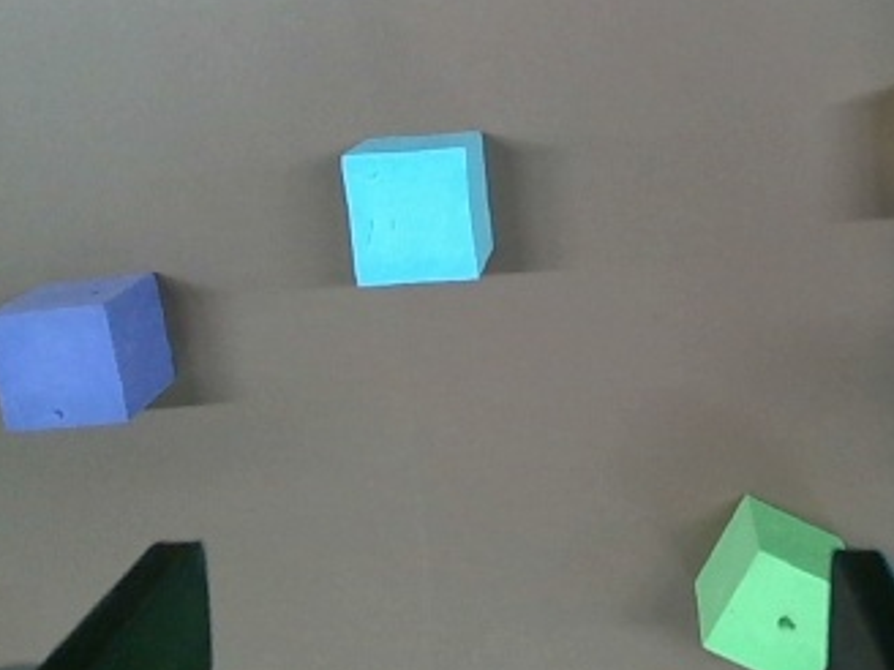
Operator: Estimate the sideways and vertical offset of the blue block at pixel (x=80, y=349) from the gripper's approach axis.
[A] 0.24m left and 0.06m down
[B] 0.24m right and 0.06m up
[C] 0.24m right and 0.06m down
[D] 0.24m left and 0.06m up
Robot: A
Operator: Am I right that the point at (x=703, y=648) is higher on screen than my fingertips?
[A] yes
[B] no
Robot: B
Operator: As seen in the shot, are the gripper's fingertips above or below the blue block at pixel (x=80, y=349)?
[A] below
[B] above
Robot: A
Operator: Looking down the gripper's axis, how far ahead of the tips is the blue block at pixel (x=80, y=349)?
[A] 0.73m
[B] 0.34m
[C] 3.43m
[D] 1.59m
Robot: B
